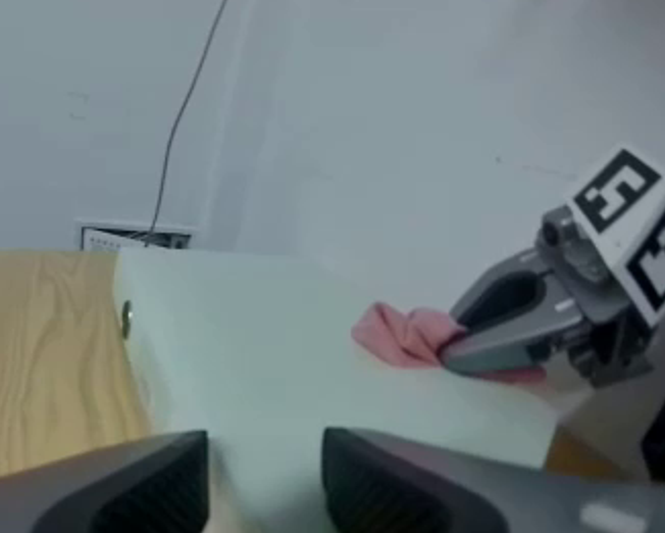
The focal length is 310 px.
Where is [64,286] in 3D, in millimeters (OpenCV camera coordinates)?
(-276, 20, 243)

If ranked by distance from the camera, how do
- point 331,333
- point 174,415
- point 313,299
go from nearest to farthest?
point 174,415 → point 331,333 → point 313,299

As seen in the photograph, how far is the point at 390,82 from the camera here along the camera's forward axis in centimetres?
48.7

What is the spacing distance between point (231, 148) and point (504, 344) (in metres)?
0.728

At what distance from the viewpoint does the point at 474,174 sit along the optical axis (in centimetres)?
39.9

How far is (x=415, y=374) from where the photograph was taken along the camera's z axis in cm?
20.3

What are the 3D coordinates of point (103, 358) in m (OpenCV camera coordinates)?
(-0.171, 0.071, 0.185)

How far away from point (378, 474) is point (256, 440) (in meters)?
0.064

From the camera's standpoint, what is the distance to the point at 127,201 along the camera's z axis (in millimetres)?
622

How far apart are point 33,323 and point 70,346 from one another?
0.049 m

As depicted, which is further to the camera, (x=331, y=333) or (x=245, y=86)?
(x=245, y=86)

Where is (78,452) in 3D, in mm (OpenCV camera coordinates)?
(-134, 104, 115)

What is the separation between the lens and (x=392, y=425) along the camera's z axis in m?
0.134

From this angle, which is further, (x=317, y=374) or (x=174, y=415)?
(x=317, y=374)

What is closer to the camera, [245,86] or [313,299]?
[313,299]

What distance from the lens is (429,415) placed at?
143 mm

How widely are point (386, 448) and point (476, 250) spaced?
36.6 cm

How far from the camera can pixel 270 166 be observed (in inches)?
28.35

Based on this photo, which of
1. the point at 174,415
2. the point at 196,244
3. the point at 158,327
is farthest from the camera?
the point at 196,244

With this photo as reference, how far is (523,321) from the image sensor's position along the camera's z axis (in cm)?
20.0

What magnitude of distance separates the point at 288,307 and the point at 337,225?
1.153ft

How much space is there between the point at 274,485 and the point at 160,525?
4.7 cm

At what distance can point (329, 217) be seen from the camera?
0.584 m
